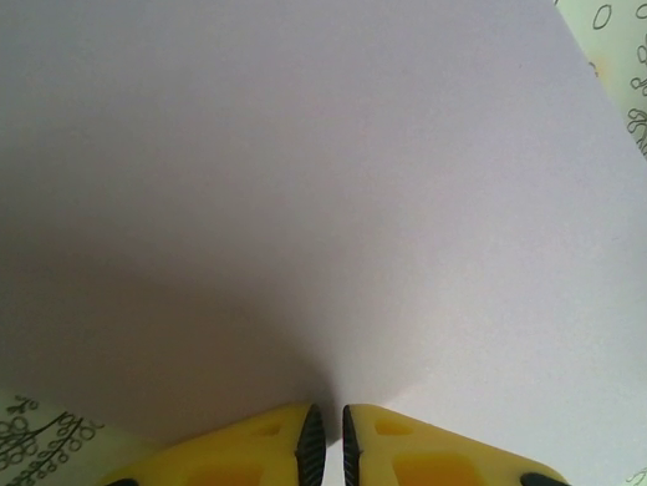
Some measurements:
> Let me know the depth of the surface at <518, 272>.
It's about 11.3 cm away.
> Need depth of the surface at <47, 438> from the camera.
6.7 cm or so.
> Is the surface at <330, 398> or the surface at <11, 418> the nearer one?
The surface at <11, 418> is closer.
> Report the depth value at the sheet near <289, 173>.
Depth: 7.6 cm.
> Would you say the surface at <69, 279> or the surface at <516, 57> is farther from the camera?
Farther: the surface at <516, 57>
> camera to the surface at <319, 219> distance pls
About 8.1 cm.
